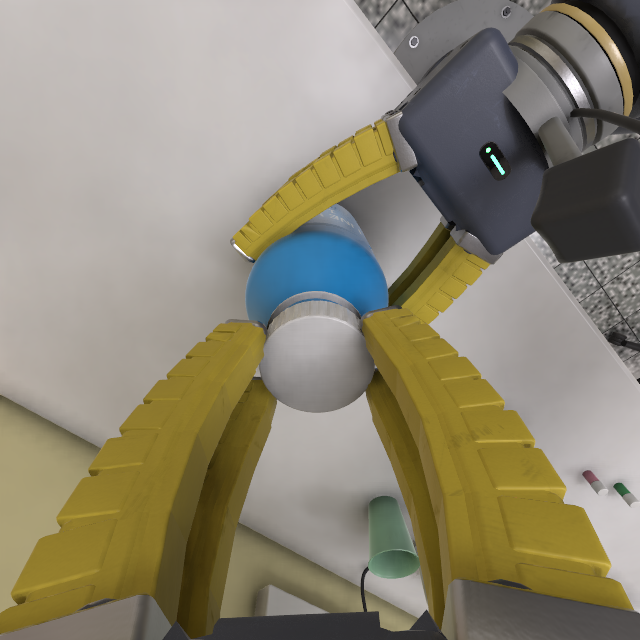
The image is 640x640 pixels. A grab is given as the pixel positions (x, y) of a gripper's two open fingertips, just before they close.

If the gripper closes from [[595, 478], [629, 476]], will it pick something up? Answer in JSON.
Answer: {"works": false, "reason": "finger_hits_object"}

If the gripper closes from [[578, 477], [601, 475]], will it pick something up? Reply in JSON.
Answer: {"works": true}

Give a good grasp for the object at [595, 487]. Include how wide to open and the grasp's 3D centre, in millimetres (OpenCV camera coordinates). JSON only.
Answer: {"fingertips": [[578, 482], [602, 471]], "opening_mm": 36, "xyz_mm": [396, 230, 480]}

